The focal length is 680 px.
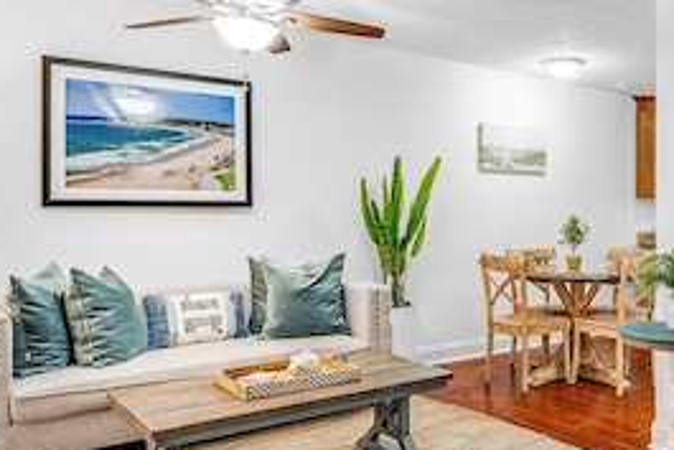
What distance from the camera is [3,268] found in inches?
167

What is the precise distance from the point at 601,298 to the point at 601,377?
0.95 m

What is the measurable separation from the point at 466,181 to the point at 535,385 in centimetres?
186

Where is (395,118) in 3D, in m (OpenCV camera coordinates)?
(0.50, -0.83, 5.32)

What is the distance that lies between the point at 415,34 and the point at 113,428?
120 inches

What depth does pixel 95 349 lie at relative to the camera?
3.76 metres

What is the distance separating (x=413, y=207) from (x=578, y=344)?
1.54 m

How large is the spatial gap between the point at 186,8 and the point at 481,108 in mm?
2428

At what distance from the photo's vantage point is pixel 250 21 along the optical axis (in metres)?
3.42

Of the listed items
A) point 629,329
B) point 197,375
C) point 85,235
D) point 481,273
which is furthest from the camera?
point 481,273

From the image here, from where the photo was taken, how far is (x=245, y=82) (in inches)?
188

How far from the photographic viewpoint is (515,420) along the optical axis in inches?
149

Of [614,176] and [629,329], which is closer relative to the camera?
[629,329]

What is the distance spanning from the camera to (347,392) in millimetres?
2894

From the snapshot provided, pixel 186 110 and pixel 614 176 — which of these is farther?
pixel 614 176

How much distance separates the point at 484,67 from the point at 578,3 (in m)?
1.82

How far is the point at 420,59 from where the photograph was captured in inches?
214

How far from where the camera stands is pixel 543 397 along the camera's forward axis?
424cm

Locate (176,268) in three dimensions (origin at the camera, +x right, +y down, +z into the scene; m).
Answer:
(-0.90, 0.26, 4.60)

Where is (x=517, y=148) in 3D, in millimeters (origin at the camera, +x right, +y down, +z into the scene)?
(1628, -682, 5861)

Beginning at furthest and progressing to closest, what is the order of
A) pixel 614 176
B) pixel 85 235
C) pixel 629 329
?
pixel 614 176, pixel 85 235, pixel 629 329

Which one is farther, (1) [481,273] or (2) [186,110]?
(1) [481,273]

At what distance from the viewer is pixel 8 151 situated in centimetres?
424
